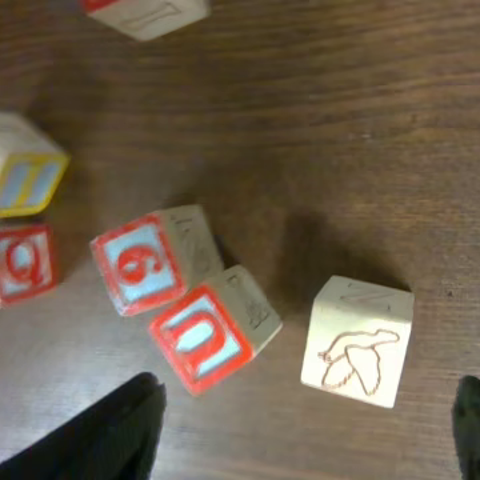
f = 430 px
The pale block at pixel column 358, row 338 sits 13 cm from the camera.
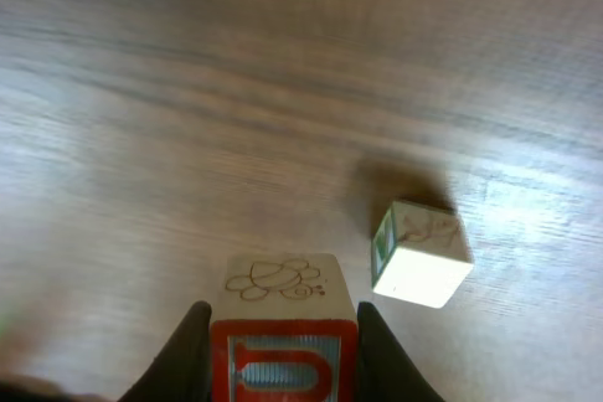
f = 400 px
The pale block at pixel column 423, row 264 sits 16 cm from the camera.
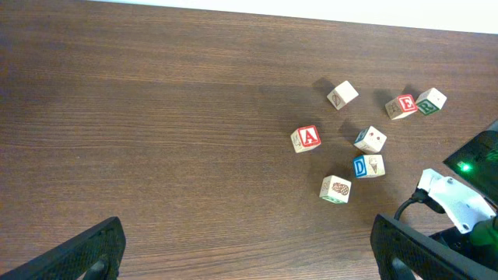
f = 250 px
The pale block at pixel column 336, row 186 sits 35 cm from the camera.
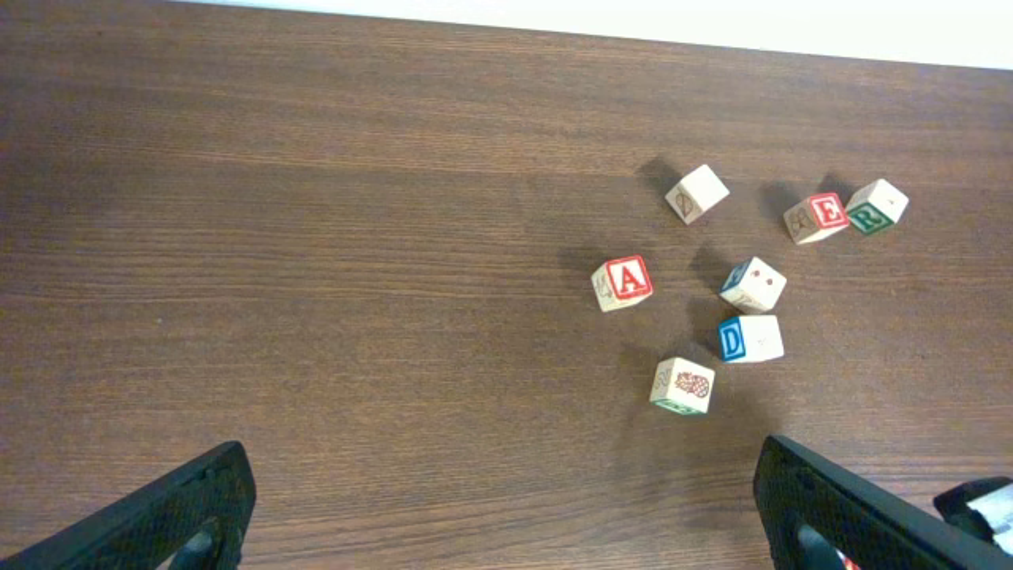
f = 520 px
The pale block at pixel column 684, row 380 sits 35 cm from the camera.
